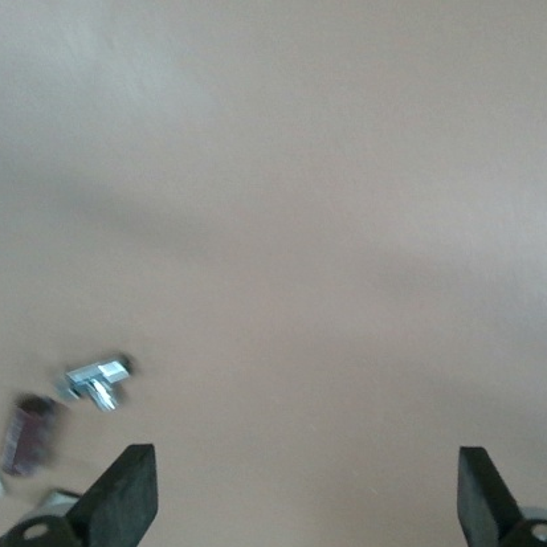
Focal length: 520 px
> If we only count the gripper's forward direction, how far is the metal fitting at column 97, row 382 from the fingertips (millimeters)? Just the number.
249
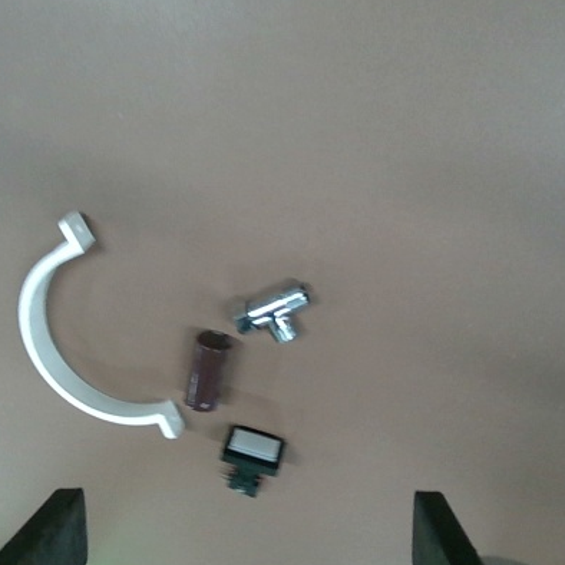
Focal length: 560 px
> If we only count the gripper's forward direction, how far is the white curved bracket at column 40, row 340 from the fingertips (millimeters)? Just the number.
304
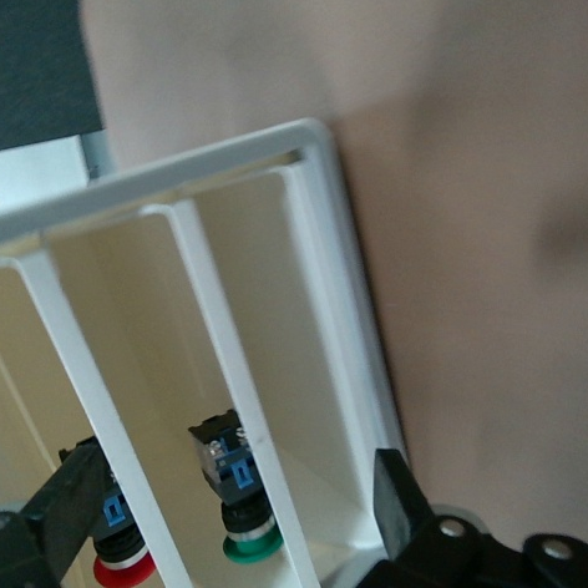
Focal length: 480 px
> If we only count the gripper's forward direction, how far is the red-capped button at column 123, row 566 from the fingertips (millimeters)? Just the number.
116
